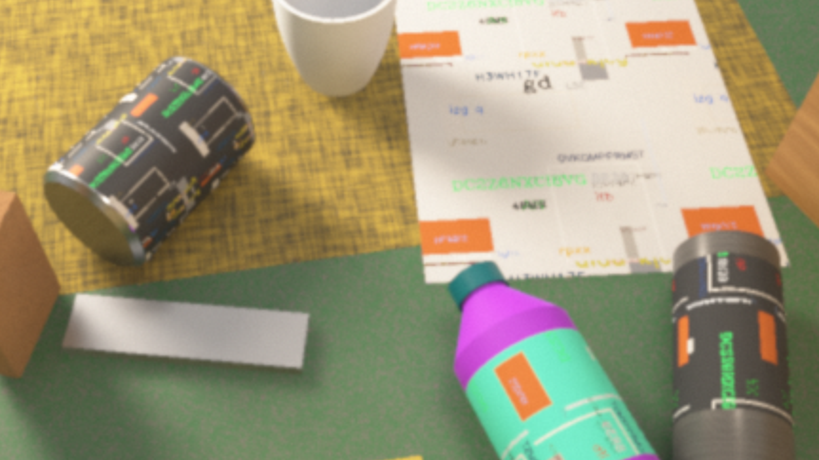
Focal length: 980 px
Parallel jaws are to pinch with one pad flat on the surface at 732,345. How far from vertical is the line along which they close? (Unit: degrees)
About 14 degrees
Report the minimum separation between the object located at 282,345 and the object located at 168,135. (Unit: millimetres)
About 18 mm
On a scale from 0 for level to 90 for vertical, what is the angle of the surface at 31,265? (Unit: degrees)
About 90 degrees
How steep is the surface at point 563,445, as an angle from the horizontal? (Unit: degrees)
About 25 degrees
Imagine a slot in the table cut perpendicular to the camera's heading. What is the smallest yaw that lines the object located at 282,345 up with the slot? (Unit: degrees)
About 4 degrees
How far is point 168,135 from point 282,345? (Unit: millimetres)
About 131 mm
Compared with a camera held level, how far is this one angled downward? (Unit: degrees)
About 55 degrees
